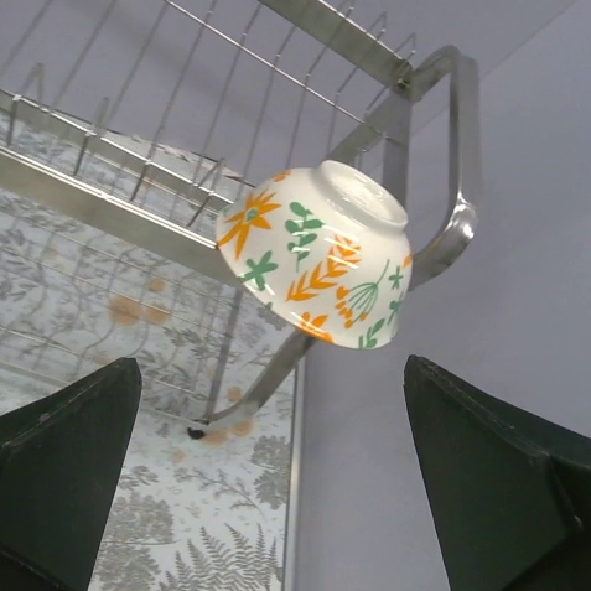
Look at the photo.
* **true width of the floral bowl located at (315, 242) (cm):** 9.6
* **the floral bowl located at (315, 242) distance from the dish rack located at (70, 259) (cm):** 44.5
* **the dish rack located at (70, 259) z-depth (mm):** 584
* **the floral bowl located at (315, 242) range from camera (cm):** 22.8
